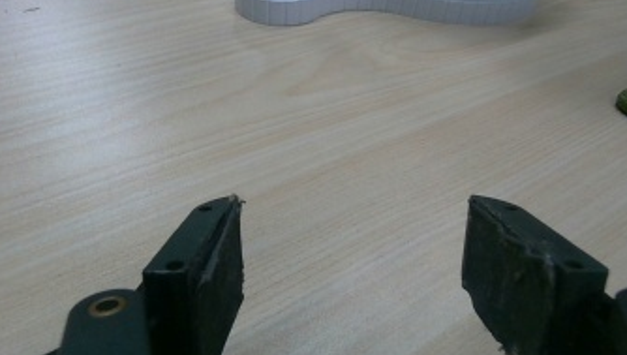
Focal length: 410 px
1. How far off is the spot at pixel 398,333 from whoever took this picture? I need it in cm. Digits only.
12
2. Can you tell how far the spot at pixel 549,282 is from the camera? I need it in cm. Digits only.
7
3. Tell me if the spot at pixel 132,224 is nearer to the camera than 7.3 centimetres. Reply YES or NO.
NO
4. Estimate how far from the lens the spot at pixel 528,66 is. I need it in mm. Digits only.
251
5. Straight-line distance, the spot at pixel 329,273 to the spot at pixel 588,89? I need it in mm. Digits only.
205
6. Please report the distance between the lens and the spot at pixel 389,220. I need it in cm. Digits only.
15
